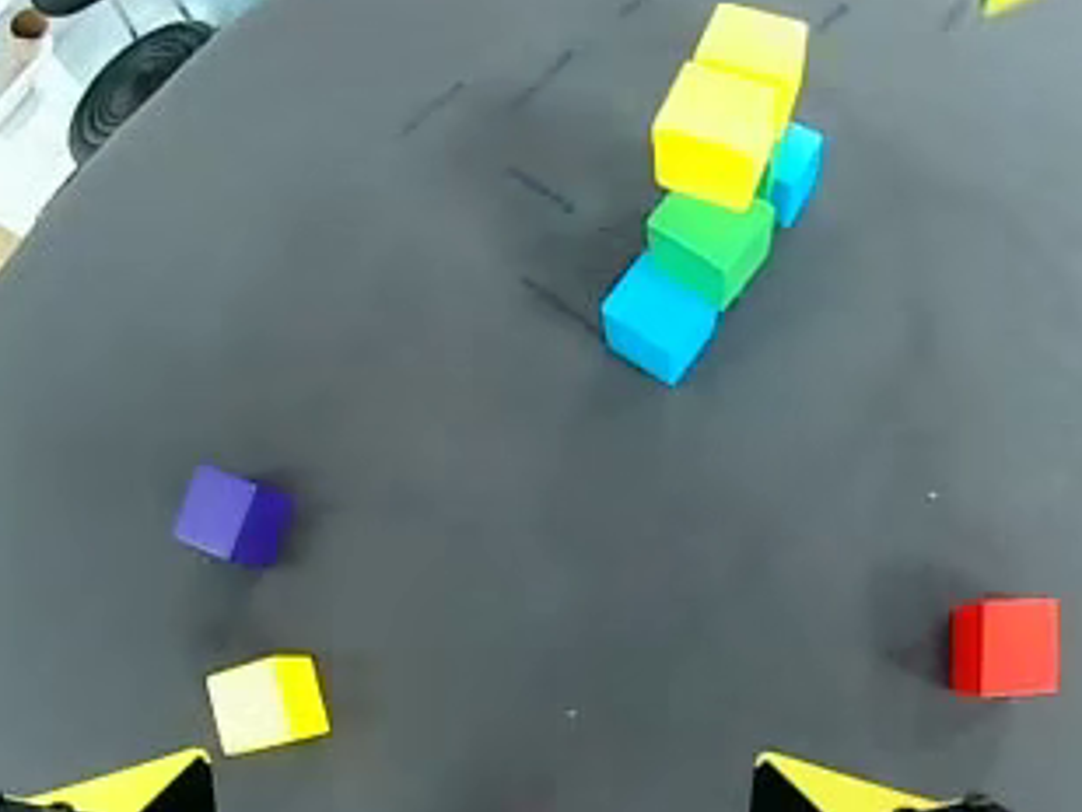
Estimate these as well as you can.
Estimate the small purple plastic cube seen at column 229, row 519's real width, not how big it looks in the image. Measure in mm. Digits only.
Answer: 43
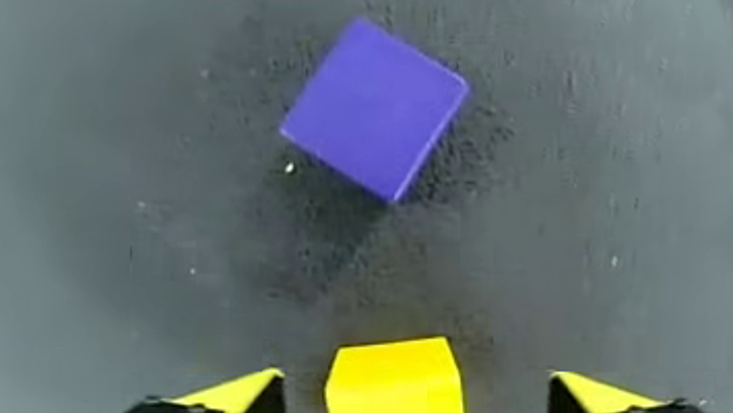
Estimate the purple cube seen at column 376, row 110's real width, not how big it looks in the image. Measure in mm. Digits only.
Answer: 30
